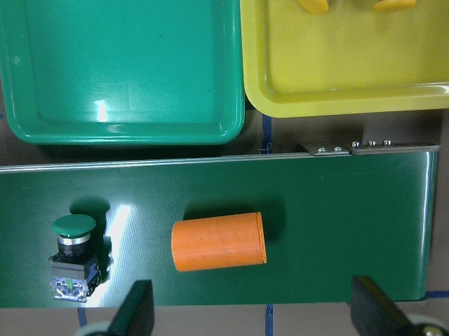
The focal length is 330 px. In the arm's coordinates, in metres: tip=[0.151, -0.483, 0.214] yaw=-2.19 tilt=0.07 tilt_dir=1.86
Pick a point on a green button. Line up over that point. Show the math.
Green button: pixel (72, 225)
Spot straight below the gripper: (246, 205)
Offset right in the image ≈ -0.163 m
Offset up in the image ≈ -0.016 m
Image right, in the arm's axes = (cos(yaw), sin(yaw)) = (cos(-2.19), sin(-2.19)) = (-0.580, -0.814)
Image up, in the arm's axes = (-sin(yaw), cos(yaw)) = (0.814, -0.580)
Move = offset right × image right + offset up × image up = -0.163 × (-0.580, -0.814) + (-0.016) × (0.814, -0.580) = (0.082, 0.142) m
Goal = tip + move = (0.151, -0.483) + (0.082, 0.142) = (0.233, -0.341) m
Distance to move = √(0.082² + 0.142²) = 0.164 m
Lined up already (within 0.02 m)? 0.164 ≥ 0.02, so no
